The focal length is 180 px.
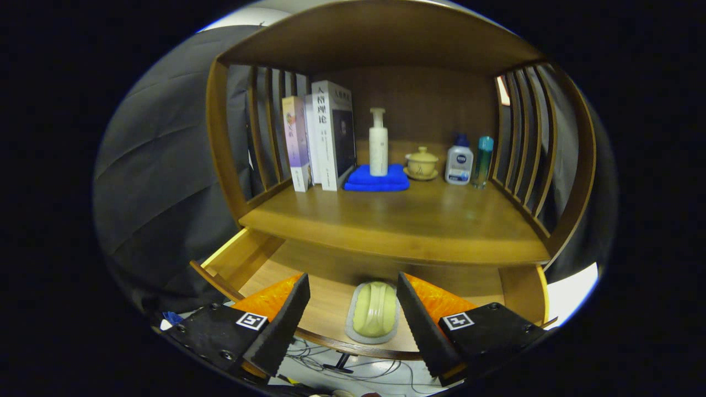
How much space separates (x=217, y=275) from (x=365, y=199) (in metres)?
0.301

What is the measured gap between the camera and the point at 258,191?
87.8cm

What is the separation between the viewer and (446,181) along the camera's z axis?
1.310 ft

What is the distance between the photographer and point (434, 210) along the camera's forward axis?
0.941 feet

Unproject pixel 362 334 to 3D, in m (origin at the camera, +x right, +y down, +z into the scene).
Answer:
(0.007, 0.197, 0.182)

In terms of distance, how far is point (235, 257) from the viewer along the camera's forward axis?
257mm

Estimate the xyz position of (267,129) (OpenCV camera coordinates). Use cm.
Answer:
(-19.7, -19.2, 32.9)

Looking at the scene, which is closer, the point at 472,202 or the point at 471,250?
the point at 471,250

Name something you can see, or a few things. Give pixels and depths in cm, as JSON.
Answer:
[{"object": "white pump bottle", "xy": [378, 144], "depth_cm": 38.6}, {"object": "folded blue cloth", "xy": [378, 179], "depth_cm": 36.6}, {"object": "slim teal bottle", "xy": [482, 155], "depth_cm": 32.7}, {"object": "pale green soap dish", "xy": [374, 310], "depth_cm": 20.5}, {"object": "blue cap", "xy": [461, 140], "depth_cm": 33.8}, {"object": "drawer", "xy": [242, 259], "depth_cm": 27.4}]

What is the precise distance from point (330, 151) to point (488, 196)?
1.168 feet

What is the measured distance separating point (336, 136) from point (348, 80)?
0.820ft

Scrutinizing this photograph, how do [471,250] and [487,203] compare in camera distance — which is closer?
[471,250]

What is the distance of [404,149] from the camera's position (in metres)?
0.470

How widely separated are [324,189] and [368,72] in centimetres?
40.1

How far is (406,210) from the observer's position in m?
0.293

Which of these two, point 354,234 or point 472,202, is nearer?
point 354,234

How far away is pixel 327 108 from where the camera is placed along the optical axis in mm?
297

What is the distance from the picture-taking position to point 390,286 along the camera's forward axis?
25.6 centimetres
